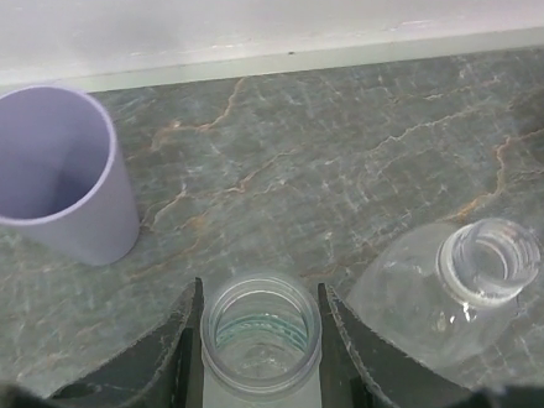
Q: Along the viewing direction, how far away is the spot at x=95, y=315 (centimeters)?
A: roughly 35 centimeters
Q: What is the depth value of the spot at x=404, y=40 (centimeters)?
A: roughly 48 centimeters
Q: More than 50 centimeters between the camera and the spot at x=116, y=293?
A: no
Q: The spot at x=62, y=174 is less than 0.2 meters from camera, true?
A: no
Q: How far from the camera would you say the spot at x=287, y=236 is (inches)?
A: roughly 15 inches
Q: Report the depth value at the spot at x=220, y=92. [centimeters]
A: roughly 44 centimeters
